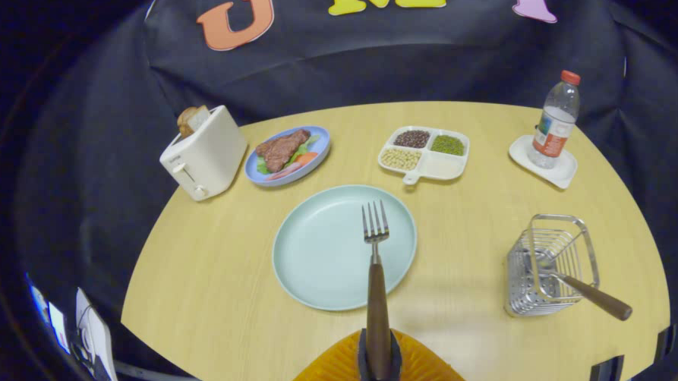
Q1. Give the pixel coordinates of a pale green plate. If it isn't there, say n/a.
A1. 317,266

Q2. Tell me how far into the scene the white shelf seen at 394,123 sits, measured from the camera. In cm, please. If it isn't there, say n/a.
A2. n/a

